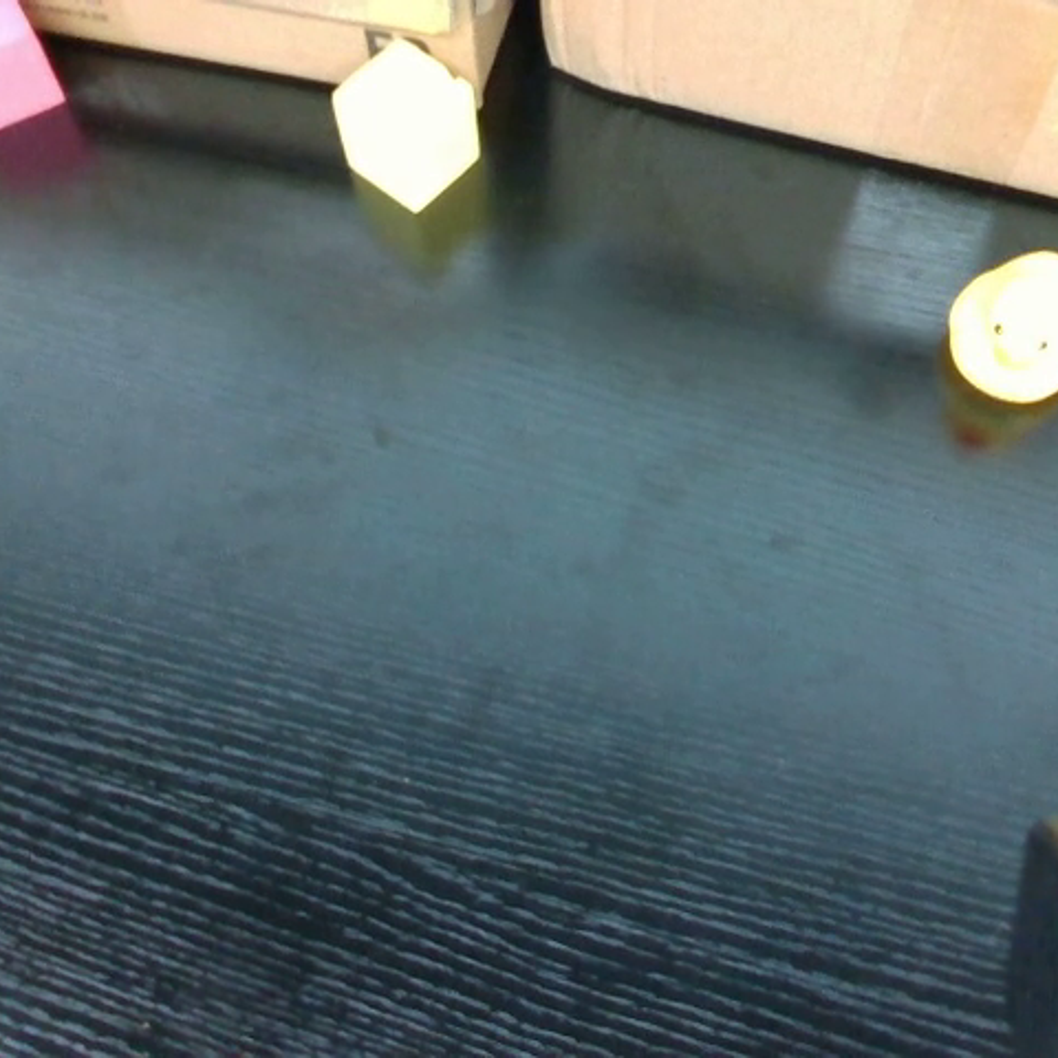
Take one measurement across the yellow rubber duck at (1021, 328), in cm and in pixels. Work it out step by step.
Physical span: about 4.6 cm
Edge pixels: (992, 270), (1055, 394)
Span in the image = sqrt((1055 - 992)^2 + (394 - 270)^2) = 139 px
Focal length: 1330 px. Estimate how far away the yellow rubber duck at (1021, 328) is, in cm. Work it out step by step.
Distance = focal length * physical span / span in the image = 1330 * 4.6 / 139 = 44.0 cm
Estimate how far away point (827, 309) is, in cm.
46.9
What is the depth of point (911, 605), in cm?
42.7
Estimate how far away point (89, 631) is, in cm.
42.2
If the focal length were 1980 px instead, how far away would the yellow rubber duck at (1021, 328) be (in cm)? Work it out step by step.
Distance = focal length * physical span / span in the image = 1980 * 4.6 / 139 = 65.5 cm
